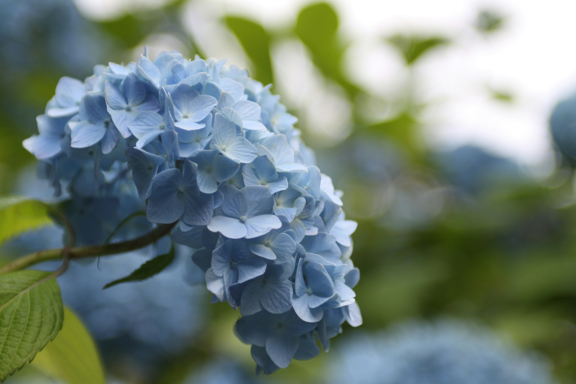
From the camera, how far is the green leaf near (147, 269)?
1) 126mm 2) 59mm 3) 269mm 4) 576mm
3

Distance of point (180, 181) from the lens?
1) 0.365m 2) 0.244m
2

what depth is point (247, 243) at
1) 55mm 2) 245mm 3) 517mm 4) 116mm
2

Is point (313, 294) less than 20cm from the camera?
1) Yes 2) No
2

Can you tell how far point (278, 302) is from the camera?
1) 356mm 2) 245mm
2

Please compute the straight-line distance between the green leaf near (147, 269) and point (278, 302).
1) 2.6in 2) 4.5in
1

